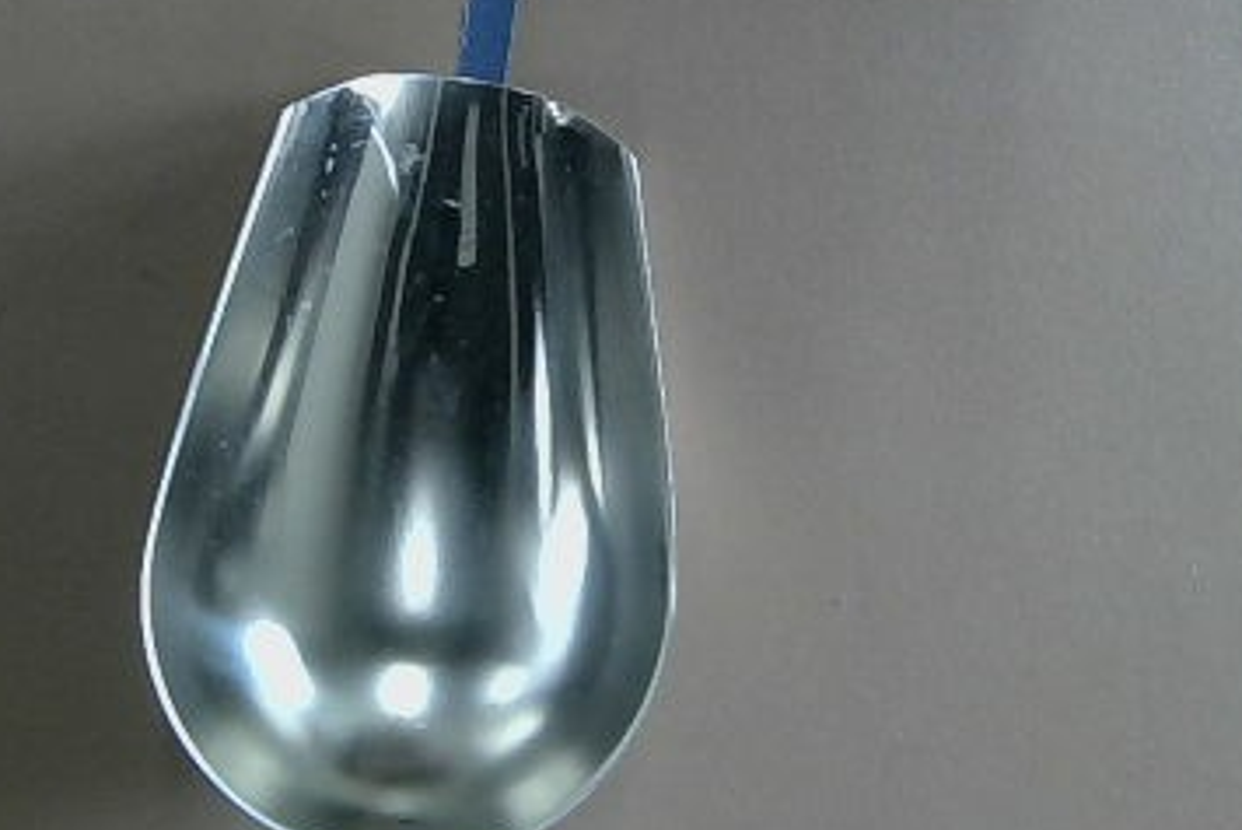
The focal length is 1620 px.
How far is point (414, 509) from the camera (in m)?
0.299
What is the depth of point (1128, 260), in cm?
33.4
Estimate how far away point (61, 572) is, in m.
0.335
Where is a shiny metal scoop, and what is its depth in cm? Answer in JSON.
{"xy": [414, 520], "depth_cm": 29.9}
